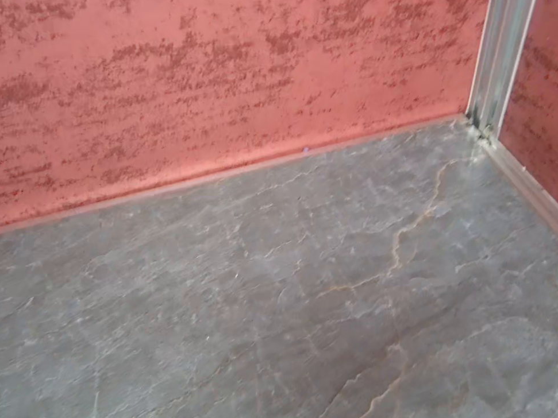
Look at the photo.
### the depth at the point at 521,376? In centimeters, please.
25.7

### Is it the point at 341,4 or the point at 350,275 that's farther from the camera?
point at 341,4

### am i right that the point at 132,163 is further from camera than the point at 75,11
Write 1 for yes and 0 for no.
1

### how far apart the point at 341,4 and the point at 521,376
In centimeters, please.
36.4

### The point at 132,163 is how far from the point at 324,211? In centimeters, please.
24.4

### Tell me the distance from the viewpoint to the point at 529,278. In centimeters, please.
30.9

